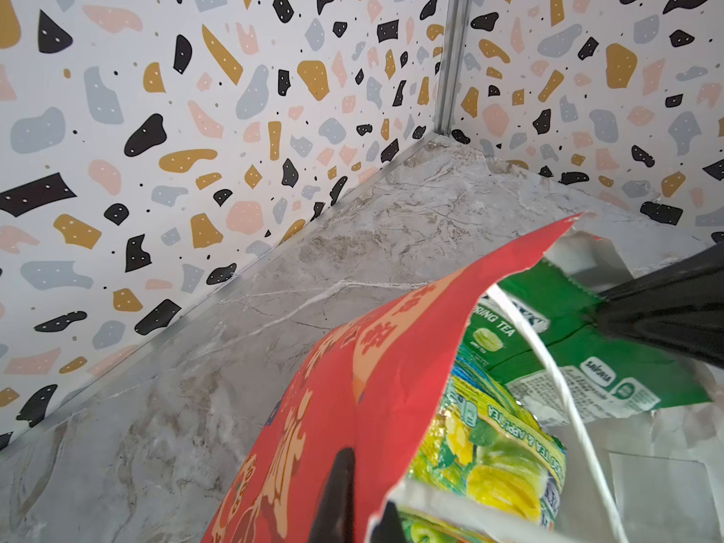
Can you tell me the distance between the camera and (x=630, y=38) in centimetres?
49.1

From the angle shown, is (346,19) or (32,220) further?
(346,19)

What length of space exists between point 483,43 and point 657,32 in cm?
25.7

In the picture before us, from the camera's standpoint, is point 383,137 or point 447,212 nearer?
point 447,212

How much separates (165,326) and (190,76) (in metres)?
0.295

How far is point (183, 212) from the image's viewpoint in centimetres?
40.7

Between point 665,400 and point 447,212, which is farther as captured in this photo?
point 447,212

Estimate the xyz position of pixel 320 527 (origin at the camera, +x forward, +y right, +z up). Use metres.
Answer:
(0.065, -0.009, -0.050)

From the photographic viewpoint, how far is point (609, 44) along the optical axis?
1.670 ft

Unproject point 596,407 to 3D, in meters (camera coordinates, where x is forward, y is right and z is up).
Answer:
(0.169, 0.125, -0.068)

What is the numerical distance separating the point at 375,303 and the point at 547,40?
0.510m

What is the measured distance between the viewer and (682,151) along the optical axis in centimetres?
51.3

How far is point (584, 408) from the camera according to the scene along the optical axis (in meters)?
0.175

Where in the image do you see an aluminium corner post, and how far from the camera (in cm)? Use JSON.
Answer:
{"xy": [449, 57], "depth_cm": 65.3}

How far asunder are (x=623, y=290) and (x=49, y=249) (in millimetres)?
457

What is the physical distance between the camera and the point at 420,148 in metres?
0.674

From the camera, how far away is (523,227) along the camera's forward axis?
519 mm

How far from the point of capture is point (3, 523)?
11.91 inches
